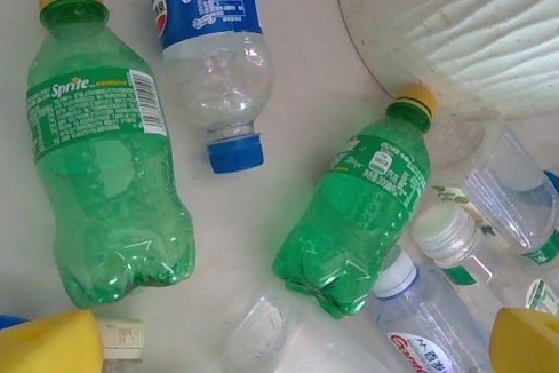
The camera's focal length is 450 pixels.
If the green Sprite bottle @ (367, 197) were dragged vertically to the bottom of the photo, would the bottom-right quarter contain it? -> yes
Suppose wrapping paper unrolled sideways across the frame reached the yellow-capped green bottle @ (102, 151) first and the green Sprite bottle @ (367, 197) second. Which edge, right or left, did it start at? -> left
